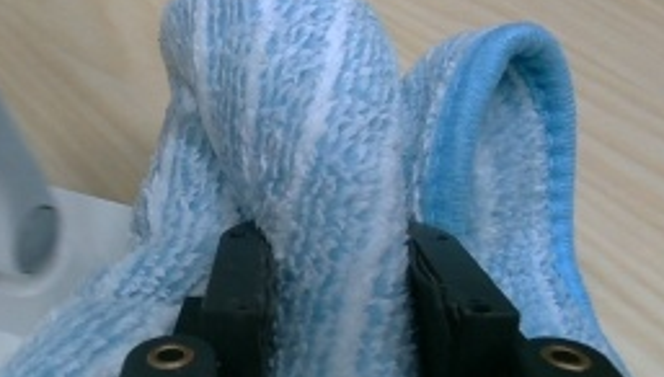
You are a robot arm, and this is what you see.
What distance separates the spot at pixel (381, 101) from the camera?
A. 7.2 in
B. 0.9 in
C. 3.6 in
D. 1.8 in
C
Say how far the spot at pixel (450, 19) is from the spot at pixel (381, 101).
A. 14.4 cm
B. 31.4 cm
A
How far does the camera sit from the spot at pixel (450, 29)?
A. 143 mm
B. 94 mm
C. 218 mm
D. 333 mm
C
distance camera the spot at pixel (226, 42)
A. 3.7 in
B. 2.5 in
A
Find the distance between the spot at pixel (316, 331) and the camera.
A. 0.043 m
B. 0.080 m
B
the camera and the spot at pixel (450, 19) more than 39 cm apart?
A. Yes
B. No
B
